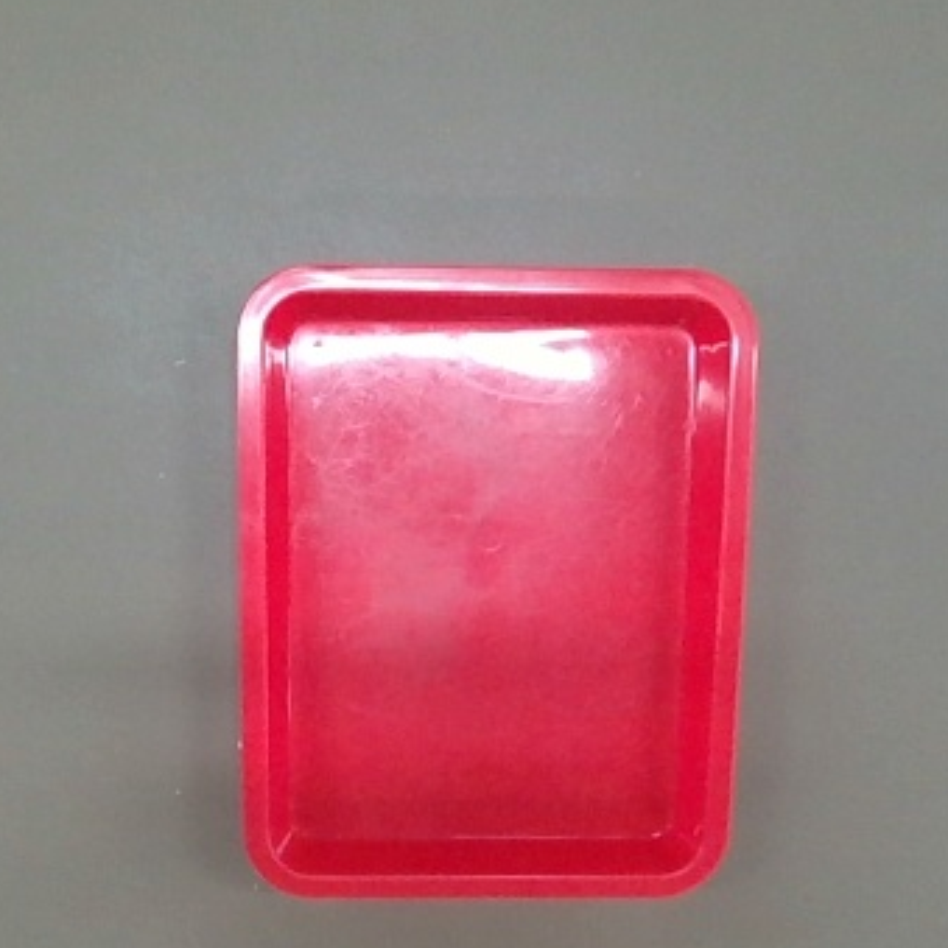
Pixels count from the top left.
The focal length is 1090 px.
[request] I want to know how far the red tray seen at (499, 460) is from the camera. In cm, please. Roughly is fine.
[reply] 58
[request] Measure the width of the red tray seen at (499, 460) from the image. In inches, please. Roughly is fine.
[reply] 10
